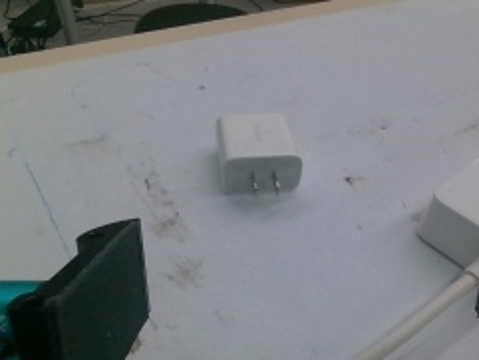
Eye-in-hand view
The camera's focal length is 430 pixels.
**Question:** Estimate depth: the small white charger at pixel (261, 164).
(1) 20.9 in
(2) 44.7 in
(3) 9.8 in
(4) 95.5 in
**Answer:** (3) 9.8 in

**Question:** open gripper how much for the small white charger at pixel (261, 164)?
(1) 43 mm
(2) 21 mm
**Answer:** (1) 43 mm

